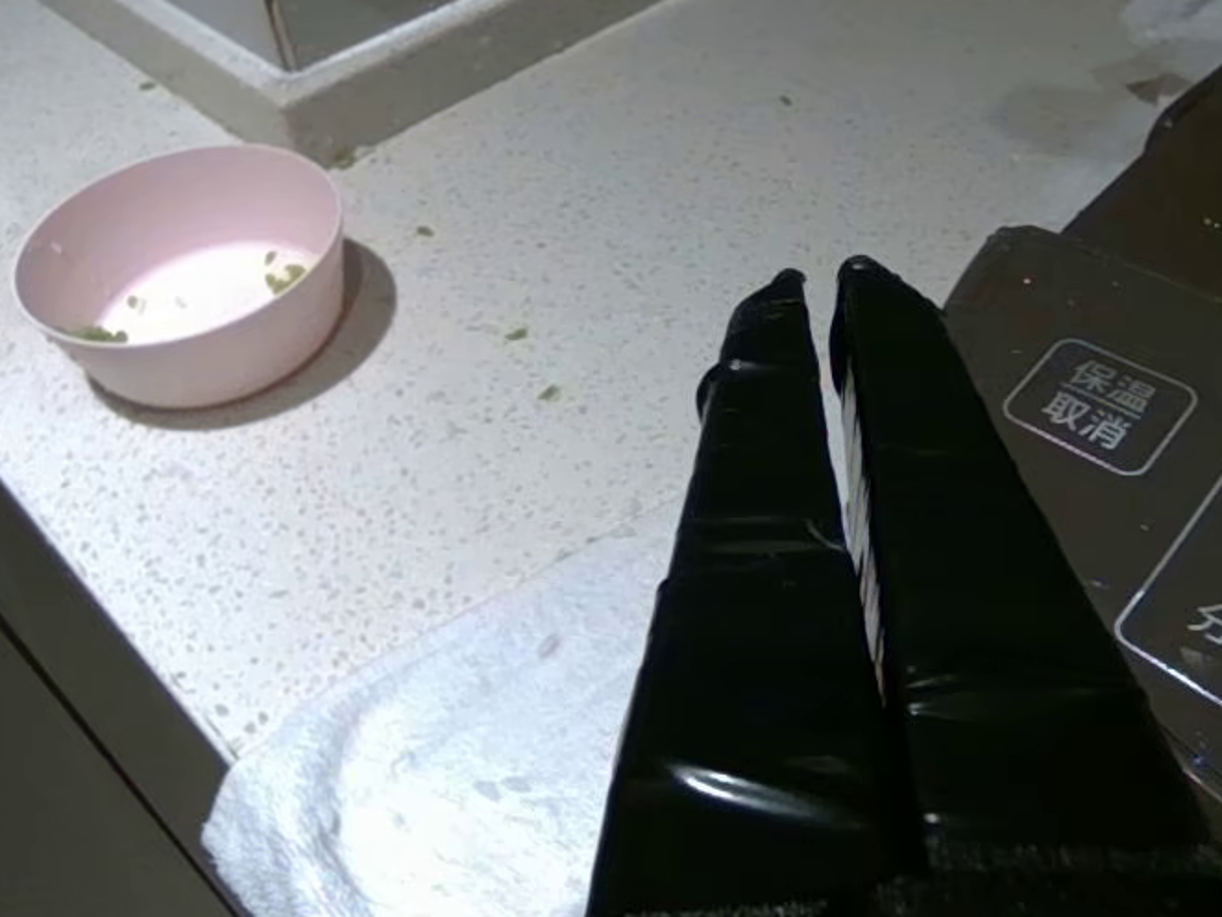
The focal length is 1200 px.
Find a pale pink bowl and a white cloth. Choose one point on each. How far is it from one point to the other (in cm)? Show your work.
Pale pink bowl: pixel (178, 283), depth ≈ 51.5 cm
White cloth: pixel (409, 810), depth ≈ 33.2 cm
Offset across the image ≈ 21.9 cm
Depth offset = 51.5 − 33.2 = 18.3 cm
Straight-line distance = √(offset across the image² + depth offset²) = √(21.9² + 18.3²) = 28.5 cm
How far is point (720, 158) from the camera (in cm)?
58.0
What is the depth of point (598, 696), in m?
0.358
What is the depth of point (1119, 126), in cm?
59.2
